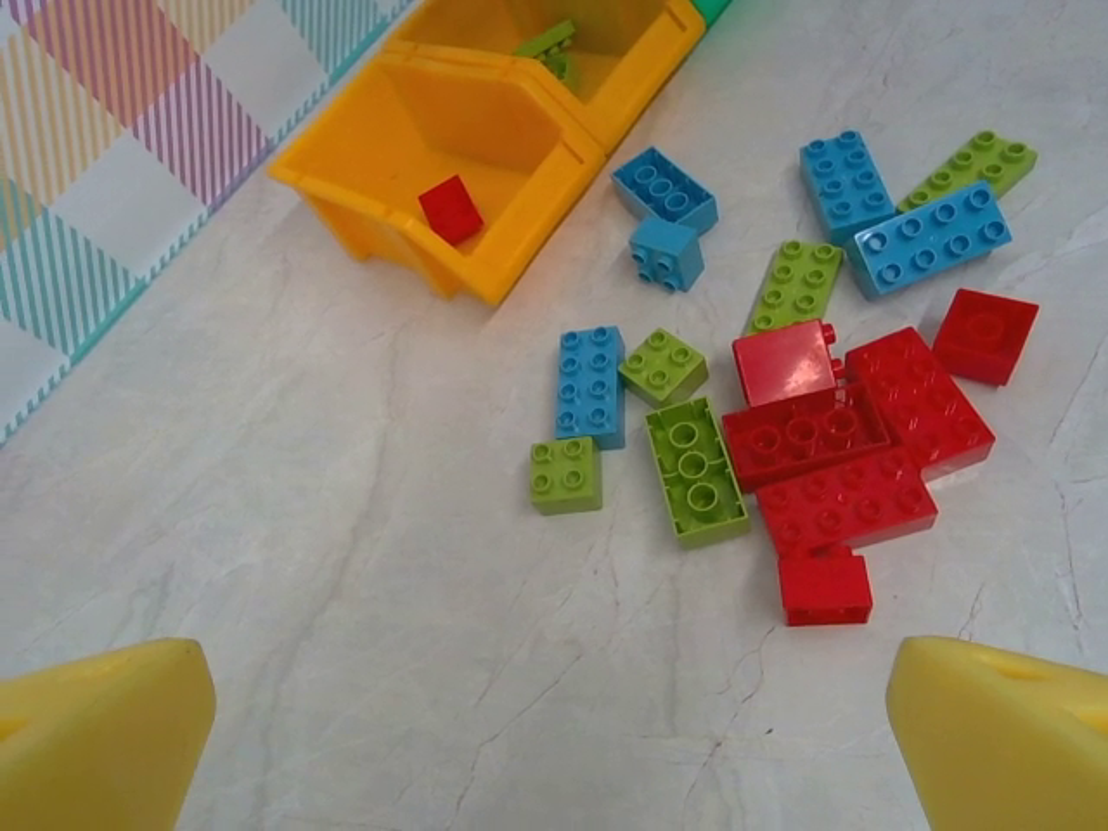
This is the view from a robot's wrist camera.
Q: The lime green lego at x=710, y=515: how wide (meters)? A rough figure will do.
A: 0.03 m
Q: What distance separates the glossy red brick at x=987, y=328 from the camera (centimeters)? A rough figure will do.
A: 29 cm
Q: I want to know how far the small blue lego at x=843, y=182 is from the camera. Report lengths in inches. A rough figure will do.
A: 14 in
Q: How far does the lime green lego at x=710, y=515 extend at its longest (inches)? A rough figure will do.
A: 3 in
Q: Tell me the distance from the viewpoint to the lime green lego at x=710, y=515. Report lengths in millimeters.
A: 296 mm
